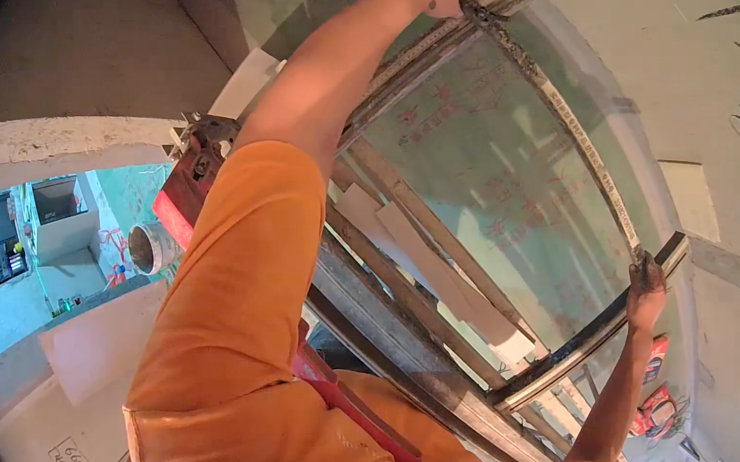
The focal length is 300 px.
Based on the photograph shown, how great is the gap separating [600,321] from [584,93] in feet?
3.98

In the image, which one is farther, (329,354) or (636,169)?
(636,169)

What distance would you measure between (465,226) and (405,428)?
102.8 cm

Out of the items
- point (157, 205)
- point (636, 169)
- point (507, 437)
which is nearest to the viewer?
point (157, 205)

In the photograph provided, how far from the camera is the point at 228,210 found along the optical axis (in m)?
0.17

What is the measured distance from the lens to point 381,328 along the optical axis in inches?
20.64

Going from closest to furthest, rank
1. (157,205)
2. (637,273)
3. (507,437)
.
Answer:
(157,205), (637,273), (507,437)

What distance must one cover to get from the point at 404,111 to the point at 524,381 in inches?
44.18

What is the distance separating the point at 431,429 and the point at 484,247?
1023 millimetres

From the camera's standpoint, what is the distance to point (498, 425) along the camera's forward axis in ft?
1.73

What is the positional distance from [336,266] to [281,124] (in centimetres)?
34.1

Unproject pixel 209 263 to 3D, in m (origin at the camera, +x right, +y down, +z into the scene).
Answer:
(-0.096, 0.019, 0.156)

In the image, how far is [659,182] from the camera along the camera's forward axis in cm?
86.4

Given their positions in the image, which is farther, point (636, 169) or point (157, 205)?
point (636, 169)

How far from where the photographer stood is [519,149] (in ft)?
3.73

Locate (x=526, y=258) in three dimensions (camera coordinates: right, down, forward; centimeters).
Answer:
(74.2, 13.1, 125.8)

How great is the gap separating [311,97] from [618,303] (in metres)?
0.67

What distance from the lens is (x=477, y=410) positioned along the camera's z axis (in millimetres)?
527

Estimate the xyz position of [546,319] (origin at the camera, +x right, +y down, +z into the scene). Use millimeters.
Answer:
(930, 474, 1315)

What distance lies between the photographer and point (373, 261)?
0.54m

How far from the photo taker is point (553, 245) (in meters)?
1.22

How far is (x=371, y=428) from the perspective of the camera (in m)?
0.29
